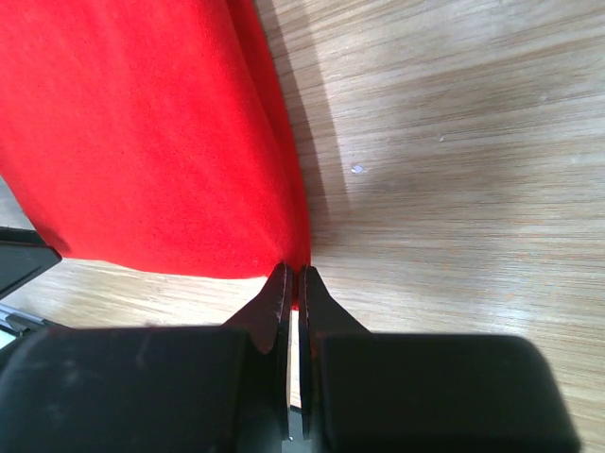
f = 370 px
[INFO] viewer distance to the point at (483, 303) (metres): 0.13
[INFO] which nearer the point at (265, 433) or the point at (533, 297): point at (265, 433)
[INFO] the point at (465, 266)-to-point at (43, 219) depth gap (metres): 0.14
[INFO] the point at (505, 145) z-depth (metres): 0.10
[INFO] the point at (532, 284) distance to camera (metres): 0.12
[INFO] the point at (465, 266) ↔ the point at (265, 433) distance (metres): 0.09
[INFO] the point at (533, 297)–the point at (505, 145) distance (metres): 0.05
